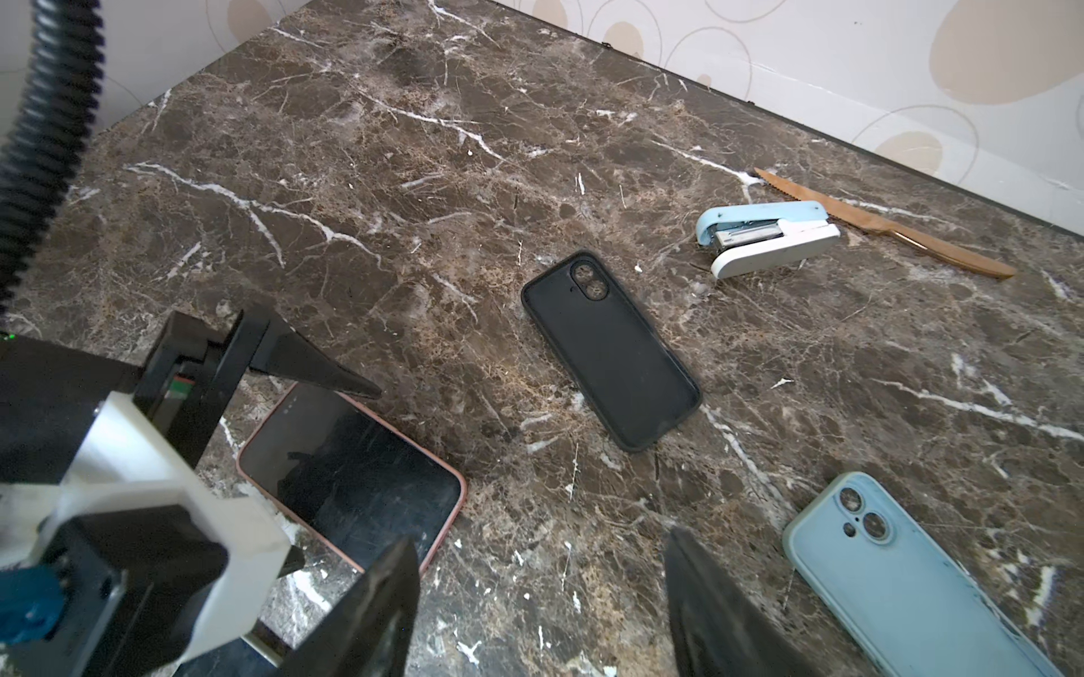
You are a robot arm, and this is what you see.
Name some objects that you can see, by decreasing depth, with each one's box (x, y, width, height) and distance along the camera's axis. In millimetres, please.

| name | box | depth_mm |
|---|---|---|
| brown wooden knife | [755, 169, 262, 110] | 316 |
| blue and white stapler | [696, 201, 144, 78] | 308 |
| black phone case | [521, 251, 180, 201] | 277 |
| smartphone | [237, 384, 229, 188] | 256 |
| light blue phone case | [783, 472, 278, 205] | 219 |

